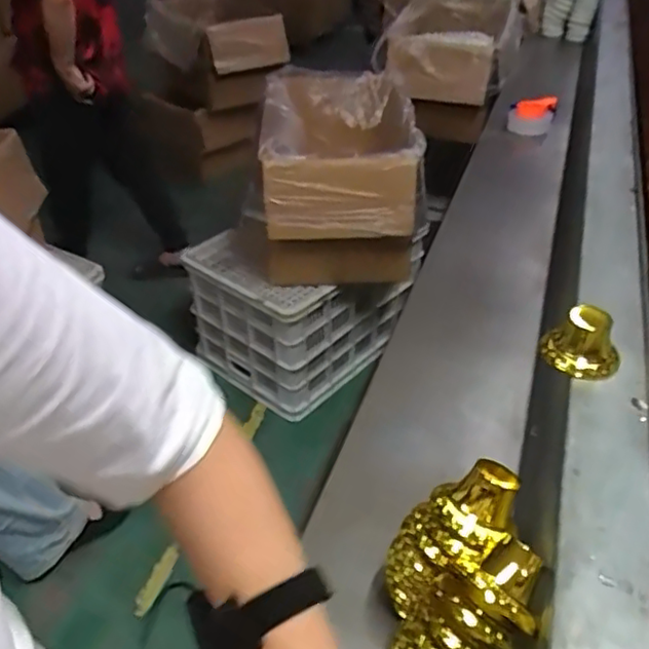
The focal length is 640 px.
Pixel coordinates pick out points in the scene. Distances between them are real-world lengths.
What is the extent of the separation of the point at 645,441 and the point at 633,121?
2.951 ft

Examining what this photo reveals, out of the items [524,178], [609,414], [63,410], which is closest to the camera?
[63,410]

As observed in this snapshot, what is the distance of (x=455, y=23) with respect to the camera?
244.6 cm

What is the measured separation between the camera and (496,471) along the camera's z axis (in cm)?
68.4

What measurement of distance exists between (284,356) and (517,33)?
1450 millimetres

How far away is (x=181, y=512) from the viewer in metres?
0.40

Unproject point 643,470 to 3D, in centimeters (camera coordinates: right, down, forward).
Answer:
(34.0, 15.6, 68.1)

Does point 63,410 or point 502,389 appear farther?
point 502,389

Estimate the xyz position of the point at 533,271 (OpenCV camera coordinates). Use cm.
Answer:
(45.3, -11.5, 138.4)

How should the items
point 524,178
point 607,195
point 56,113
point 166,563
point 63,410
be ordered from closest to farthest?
1. point 63,410
2. point 607,195
3. point 166,563
4. point 524,178
5. point 56,113

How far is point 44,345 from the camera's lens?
0.29 metres

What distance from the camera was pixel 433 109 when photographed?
2309 millimetres

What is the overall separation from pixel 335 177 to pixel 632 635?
1.22 meters

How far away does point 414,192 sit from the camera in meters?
1.56

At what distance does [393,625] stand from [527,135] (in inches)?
60.50

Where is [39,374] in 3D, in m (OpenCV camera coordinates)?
(-0.130, 0.023, 0.291)

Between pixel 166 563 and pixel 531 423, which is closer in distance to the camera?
pixel 531 423

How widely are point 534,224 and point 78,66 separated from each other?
142.2cm

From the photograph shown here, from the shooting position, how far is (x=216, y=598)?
39.4 cm

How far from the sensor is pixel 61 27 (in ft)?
5.99

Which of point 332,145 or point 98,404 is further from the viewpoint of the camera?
point 332,145

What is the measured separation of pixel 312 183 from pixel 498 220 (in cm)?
47.3

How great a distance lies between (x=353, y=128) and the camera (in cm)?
191.0
